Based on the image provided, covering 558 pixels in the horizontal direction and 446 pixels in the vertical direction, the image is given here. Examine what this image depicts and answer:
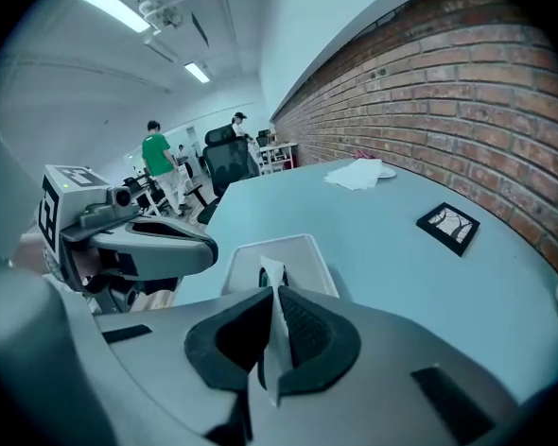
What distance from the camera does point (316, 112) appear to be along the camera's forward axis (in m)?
1.13

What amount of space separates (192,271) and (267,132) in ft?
13.63

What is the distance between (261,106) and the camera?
349.1 cm

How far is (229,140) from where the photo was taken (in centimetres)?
125.1

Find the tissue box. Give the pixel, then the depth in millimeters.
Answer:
(311, 261), 164 millimeters

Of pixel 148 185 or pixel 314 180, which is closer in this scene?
pixel 314 180

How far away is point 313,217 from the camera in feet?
1.07

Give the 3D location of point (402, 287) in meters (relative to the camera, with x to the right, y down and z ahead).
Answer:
(0.167, 0.090, 0.149)

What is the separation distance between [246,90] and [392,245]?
5.06 metres

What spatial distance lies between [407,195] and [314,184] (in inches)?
11.85

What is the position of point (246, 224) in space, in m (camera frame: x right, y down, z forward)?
(-0.084, 0.004, 0.362)

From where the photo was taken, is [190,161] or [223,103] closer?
[223,103]

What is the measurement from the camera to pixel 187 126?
3387 millimetres

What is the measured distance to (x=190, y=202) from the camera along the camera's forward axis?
2.98m

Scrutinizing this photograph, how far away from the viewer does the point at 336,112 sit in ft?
2.76

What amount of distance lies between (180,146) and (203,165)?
951 mm

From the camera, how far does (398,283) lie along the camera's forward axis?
0.509 feet

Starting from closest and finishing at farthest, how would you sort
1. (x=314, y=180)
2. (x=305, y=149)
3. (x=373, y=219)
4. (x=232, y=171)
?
(x=373, y=219)
(x=314, y=180)
(x=232, y=171)
(x=305, y=149)
